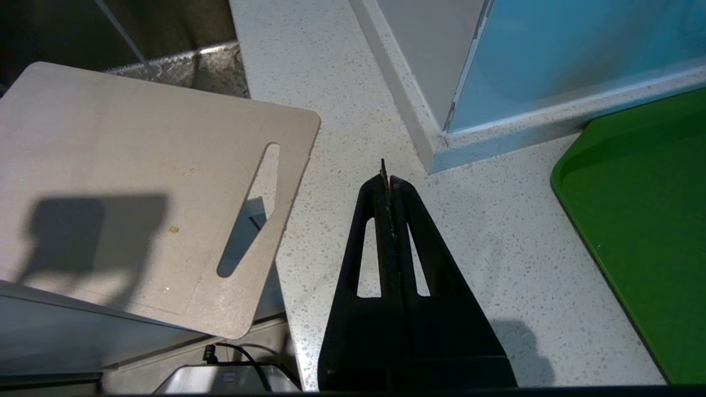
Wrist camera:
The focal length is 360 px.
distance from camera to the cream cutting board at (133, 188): 36.3 centimeters
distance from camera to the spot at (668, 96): 37.8 centimeters
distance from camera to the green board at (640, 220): 34.6 centimeters
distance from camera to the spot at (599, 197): 35.9 centimeters
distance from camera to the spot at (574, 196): 36.0 centimeters
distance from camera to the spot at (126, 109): 40.3 centimeters
